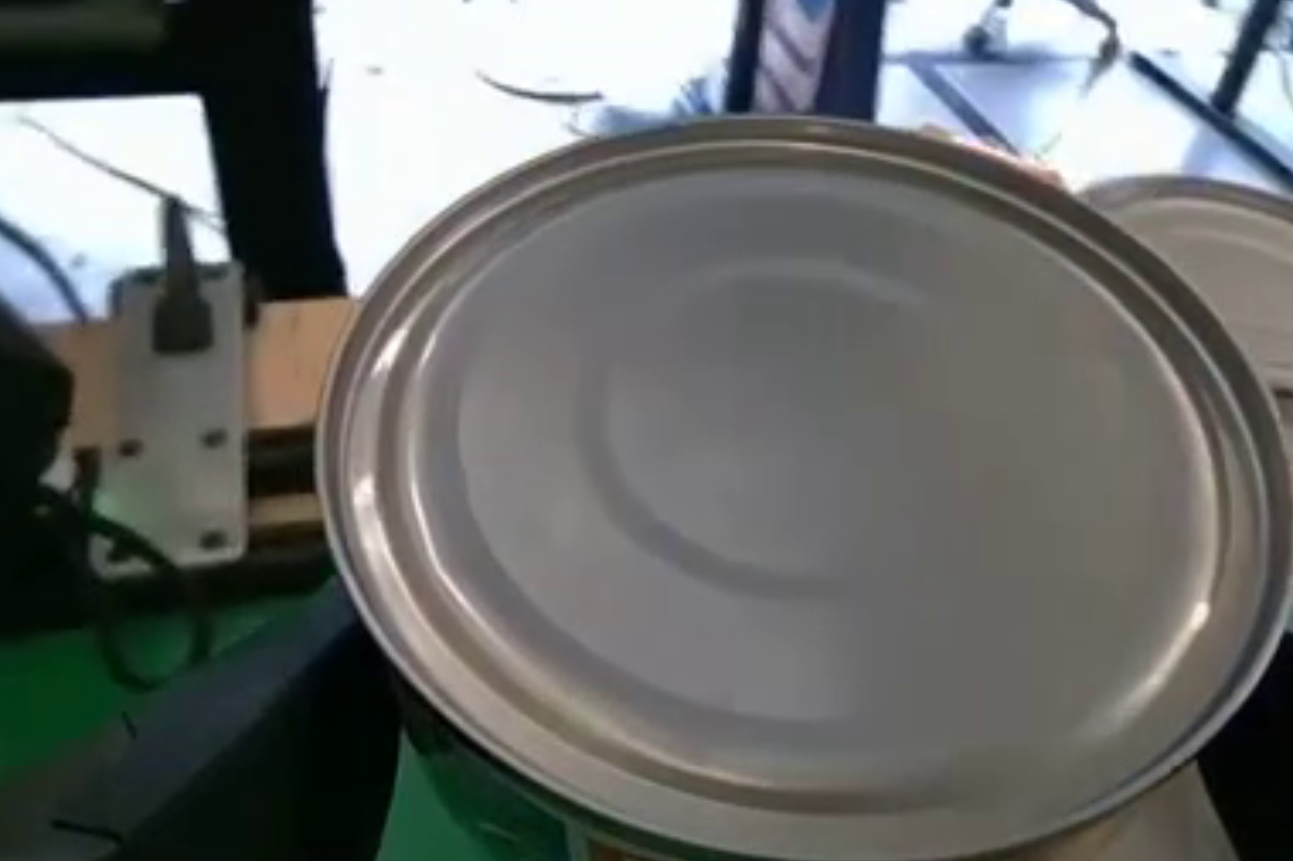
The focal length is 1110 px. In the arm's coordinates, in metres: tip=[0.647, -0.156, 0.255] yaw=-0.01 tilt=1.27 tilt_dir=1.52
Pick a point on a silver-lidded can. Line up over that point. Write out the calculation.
Silver-lidded can: pixel (801, 512)
Where the gripper would land: (809, 612)
Gap right in the picture ≈ -0.005 m
Gap up in the picture ≈ -0.009 m, ignoring height (the point only appears above the landing spot because of the viewpoint)
Picture right, in the arm's axes = (cos(yaw), sin(yaw)) = (cos(-0.01), sin(-0.01)) = (1.000, -0.010)
Picture up, in the arm's axes = (-sin(yaw), cos(yaw)) = (0.010, 1.000)
Move = gap right * picture right + gap up * picture up = -0.005 * (1.000, -0.010) + (-0.009) * (0.010, 1.000) = (-0.005, -0.009) m
Target = tip + move = (0.647, -0.156) + (-0.005, -0.009) = (0.642, -0.165) m
Distance to move = sqrt((-0.005)^2 + (-0.009)^2) = 0.010 m
Lined up before the move (within 0.02 m)? 0.010 < 0.02, so yes
